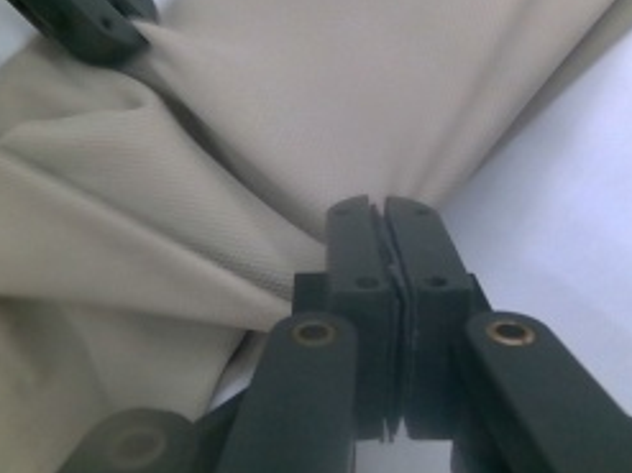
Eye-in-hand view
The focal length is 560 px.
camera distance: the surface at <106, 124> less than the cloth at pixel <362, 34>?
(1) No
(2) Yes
(2) Yes

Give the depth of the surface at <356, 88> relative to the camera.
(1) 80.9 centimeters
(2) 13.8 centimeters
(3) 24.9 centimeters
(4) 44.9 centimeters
(2) 13.8 centimeters

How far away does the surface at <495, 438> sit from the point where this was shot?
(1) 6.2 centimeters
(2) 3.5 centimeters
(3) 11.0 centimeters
(1) 6.2 centimeters

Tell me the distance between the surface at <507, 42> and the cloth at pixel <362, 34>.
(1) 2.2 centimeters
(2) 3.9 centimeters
(2) 3.9 centimeters

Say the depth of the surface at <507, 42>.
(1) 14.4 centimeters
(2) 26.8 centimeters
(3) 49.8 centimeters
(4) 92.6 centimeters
(1) 14.4 centimeters

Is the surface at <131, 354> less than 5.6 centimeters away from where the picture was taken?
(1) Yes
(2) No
(2) No

